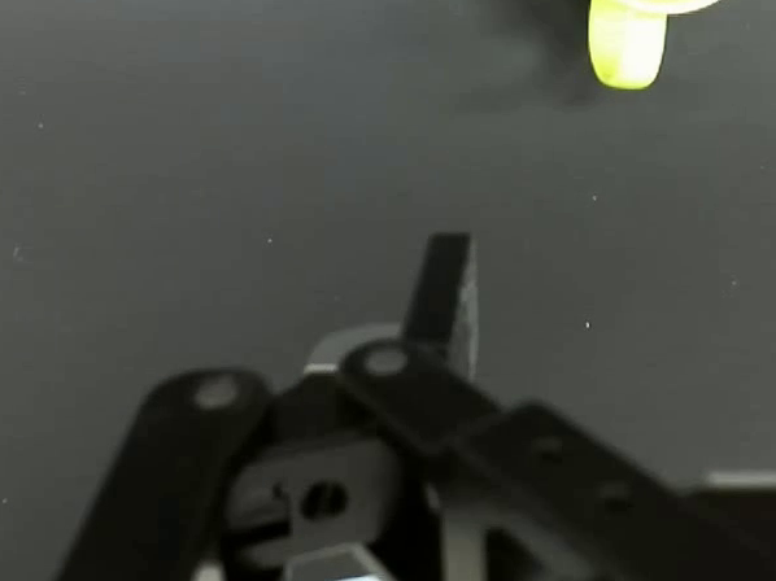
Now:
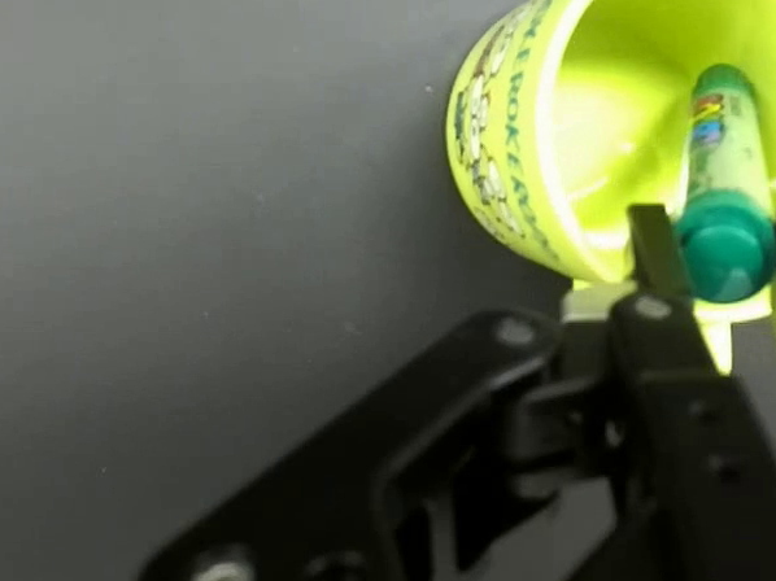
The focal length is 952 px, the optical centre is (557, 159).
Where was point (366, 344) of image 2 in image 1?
[466, 22]
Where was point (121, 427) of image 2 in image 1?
[326, 48]
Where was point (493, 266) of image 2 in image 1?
out of view
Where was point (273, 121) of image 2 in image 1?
out of view
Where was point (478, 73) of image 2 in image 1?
out of view
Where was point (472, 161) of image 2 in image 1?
out of view
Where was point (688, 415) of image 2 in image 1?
on the gripper
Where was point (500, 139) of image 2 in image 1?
out of view
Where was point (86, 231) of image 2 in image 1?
out of view
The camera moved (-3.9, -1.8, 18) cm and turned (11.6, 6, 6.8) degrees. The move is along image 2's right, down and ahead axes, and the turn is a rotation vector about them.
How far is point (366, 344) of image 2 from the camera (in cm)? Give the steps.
Same point in image 1: (466, 22)
Lens distortion: small
With the camera's turn undone = (466, 22) rotated by (-11.6, -6, -6.8) degrees = (361, 233)
Parallax in y = 233 - 344 = -111 px
Pixels from centre = 233 - 159 = 74 px
Depth = (focal length · move down - pixels from centre · move ahead) / parallax = (952 · (-1.8) - 74 · 18) / (-111) = (-1713.6 - 1332) / (-111) = -3045.6 / (-111) = 27.4 cm
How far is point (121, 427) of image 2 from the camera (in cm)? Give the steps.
Same point in image 1: (326, 48)
Lens distortion: small
With the camera's turn undone = (326, 48) rotated by (-11.6, -6, -6.8) degrees = (217, 276)
Parallax in y = 276 - 427 = -151 px
Pixels from centre = 276 - 159 = 117 px
Depth = (focal length · move down - pixels from centre · move ahead) / parallax = (952 · (-1.8) - 117 · 18) / (-151) = (-1713.6 - 2106) / (-151) = -3819.6 / (-151) = 25.3 cm
